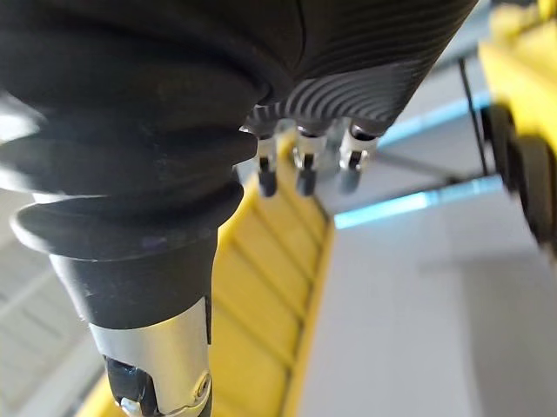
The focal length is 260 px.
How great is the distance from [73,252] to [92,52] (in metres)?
0.039

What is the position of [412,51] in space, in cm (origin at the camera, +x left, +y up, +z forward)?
(-3.6, 4.3, 6.7)

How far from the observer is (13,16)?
1.30 inches

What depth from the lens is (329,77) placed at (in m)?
0.081

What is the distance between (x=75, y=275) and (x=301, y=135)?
11.7 centimetres

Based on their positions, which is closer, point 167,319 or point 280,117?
point 167,319

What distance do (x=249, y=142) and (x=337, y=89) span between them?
0.037 meters

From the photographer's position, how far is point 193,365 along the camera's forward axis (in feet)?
0.293

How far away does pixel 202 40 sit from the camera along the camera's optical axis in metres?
0.044

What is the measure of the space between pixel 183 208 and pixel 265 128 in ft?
0.227

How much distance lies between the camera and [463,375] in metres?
0.782

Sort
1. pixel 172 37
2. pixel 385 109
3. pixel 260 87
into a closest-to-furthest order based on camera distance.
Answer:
pixel 172 37, pixel 260 87, pixel 385 109

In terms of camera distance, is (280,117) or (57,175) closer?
(57,175)

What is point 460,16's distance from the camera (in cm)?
6.3

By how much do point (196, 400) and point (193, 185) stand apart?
8.0 centimetres

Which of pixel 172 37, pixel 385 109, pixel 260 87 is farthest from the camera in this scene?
pixel 385 109

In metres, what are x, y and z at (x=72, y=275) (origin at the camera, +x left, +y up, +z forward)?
(0.047, -0.013, 0.063)

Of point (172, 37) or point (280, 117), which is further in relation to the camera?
point (280, 117)

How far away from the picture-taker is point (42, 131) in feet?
0.138

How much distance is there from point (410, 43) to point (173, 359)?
0.110m

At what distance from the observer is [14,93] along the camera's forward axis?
0.036 meters

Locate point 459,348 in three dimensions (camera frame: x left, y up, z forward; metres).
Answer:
(-0.602, -0.413, 0.841)

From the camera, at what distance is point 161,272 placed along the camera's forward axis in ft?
0.218
